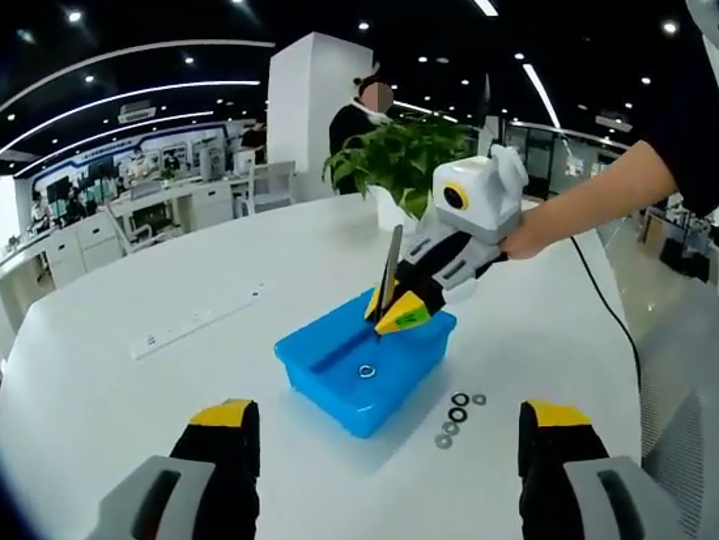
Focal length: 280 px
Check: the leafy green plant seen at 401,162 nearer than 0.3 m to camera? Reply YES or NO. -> NO
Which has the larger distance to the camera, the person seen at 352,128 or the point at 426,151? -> It would be the person seen at 352,128.
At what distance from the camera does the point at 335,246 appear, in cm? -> 66.2 cm, roughly.
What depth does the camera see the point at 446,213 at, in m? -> It's 0.256 m away.
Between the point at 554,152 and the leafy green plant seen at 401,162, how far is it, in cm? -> ~563.9 cm
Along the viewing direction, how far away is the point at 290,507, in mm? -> 149 mm or so.
